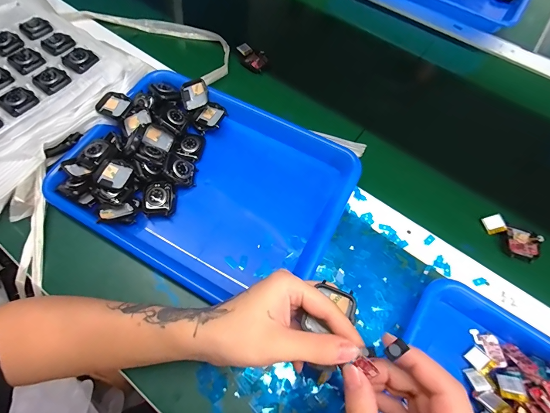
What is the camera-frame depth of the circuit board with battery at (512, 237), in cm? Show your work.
Opposite edges: (480, 221), (540, 252)
True size across the line of sight ≈ 8.4 cm
Size in the image = √((540 − 480)² + (252 − 221)²) = 68 px
Focal length ≈ 300 px
Distance = focal length × true size ÷ size in the image = 300 × 8.4 ÷ 68 = 37.1 cm
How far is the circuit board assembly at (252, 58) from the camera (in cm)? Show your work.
Opposite edges: (236, 48), (267, 63)
True size across the line of sight ≈ 5.9 cm
Size in the image = √((267 − 236)² + (63 − 48)²) = 34 px
Distance = focal length × true size ÷ size in the image = 300 × 5.9 ÷ 34 = 52.1 cm
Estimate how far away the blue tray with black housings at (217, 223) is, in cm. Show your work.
Opposite edges: (44, 191), (360, 164)
True size across the line of sight ≈ 40.1 cm
Size in the image = √((360 − 44)² + (191 − 164)²) = 317 px
Distance = focal length × true size ÷ size in the image = 300 × 40.1 ÷ 317 = 37.9 cm
